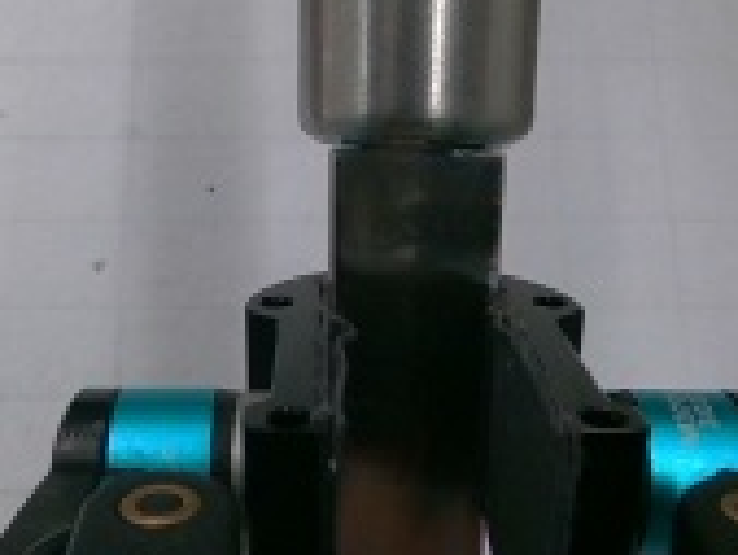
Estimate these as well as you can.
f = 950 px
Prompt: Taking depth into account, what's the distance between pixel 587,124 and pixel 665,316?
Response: 4.7 cm

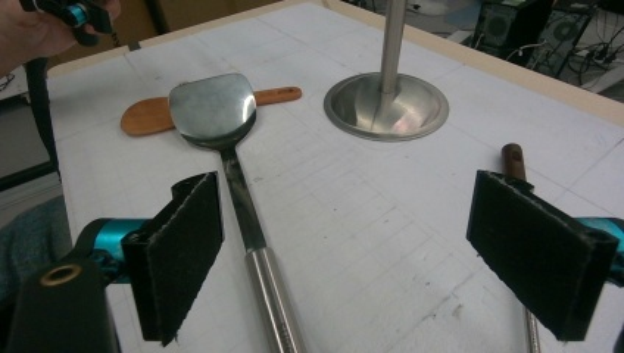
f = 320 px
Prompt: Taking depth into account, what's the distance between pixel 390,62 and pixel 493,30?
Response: 140.3 cm

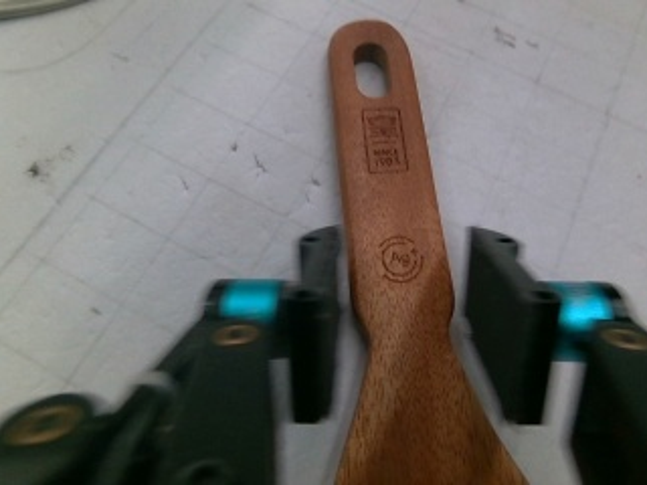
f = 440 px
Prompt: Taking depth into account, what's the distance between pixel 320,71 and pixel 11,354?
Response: 11.1 cm

